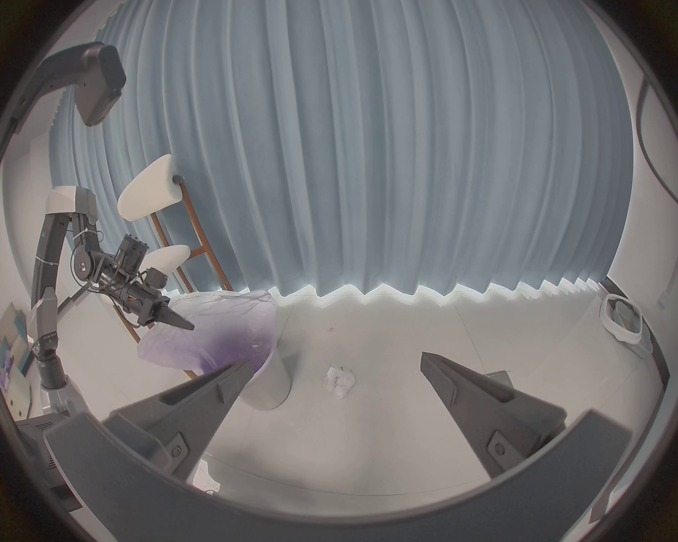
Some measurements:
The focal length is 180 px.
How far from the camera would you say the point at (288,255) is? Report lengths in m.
The camera's distance to the point at (288,255) comes out to 0.834 m.
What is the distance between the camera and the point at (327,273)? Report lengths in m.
The distance between the lens and the point at (327,273) is 0.845 m.
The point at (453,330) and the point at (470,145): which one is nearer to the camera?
Looking at the point at (453,330) and the point at (470,145), what sits nearer the lens is the point at (470,145).
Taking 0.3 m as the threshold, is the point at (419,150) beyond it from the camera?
yes
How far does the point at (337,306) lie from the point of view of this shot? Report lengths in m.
The distance between the lens and the point at (337,306) is 0.877 m.
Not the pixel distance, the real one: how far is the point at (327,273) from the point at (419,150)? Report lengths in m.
The Euclidean distance from the point at (327,273) to the point at (419,150) measures 0.615 m.
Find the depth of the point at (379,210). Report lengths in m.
The picture puts the point at (379,210) at a depth of 0.687 m.
